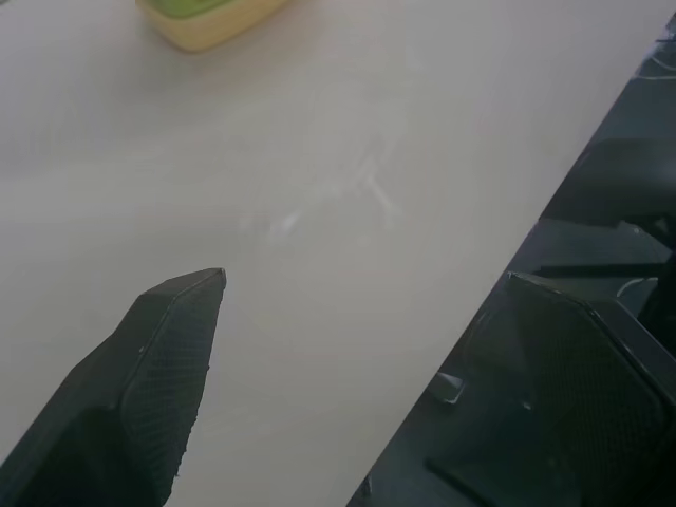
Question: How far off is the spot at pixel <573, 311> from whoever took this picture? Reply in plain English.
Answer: The depth is 74 mm.

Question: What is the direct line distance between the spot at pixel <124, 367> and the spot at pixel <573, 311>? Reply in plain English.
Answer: About 75 mm, straight-line.

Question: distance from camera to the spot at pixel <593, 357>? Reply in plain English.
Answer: It's 69 mm away.

